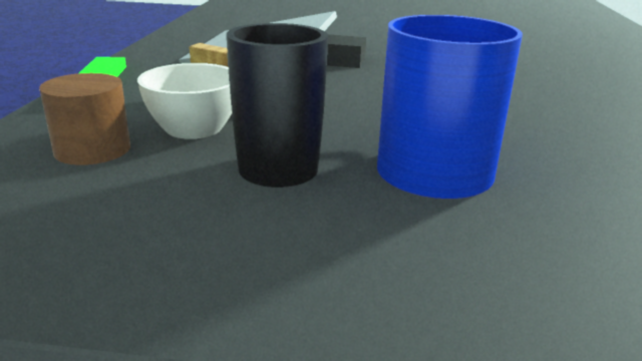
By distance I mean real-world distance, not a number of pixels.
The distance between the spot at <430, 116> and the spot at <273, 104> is 10.6 cm.
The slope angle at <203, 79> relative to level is 77 degrees.
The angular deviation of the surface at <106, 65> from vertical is 90 degrees.
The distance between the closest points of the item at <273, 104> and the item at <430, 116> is 4.2 cm.
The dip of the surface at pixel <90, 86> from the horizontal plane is 0 degrees.
